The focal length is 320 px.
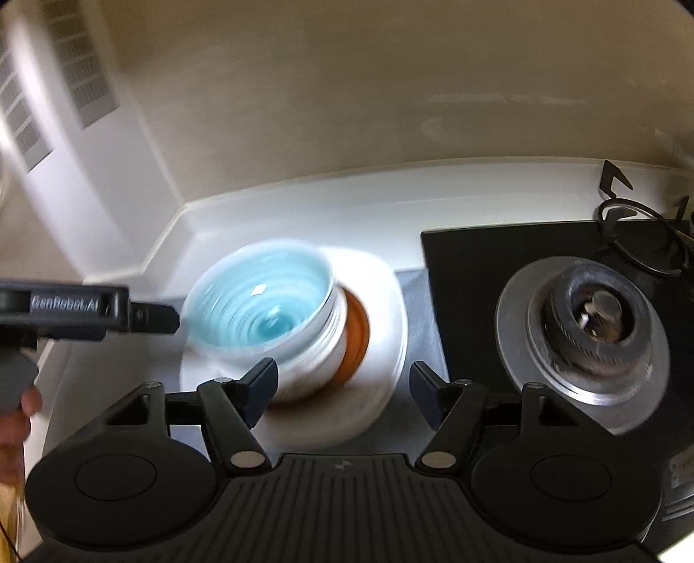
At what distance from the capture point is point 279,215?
1.619 ft

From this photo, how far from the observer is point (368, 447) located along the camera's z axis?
0.238 metres

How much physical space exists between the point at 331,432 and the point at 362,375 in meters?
0.052

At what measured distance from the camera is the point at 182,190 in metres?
0.479

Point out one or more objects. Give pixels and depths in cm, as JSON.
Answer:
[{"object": "silver burner", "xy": [586, 334], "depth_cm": 22.2}, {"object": "bowl", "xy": [265, 312], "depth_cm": 28.6}, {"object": "brown dish", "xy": [358, 334], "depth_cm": 27.9}, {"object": "plates", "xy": [386, 303], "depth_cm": 29.4}, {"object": "beige wall", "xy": [347, 87], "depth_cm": 35.9}, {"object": "black gas hob", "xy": [477, 269], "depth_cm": 34.8}]

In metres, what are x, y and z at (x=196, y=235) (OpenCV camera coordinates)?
(-0.250, -0.093, 0.519)

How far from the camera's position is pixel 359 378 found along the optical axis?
25.3 centimetres

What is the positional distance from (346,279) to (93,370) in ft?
1.188

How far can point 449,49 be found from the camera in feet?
1.009

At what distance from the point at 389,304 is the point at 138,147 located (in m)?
0.421

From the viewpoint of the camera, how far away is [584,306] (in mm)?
242

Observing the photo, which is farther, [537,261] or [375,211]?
[375,211]

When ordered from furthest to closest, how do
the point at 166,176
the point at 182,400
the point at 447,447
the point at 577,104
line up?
the point at 166,176 > the point at 577,104 > the point at 182,400 > the point at 447,447

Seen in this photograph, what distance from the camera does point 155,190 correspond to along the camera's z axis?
1.423 feet

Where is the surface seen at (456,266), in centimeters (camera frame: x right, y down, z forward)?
(12.9, -2.7, 35.8)

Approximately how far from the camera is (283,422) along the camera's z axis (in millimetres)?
242

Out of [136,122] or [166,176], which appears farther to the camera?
[166,176]

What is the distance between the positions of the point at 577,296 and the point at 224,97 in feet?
1.565
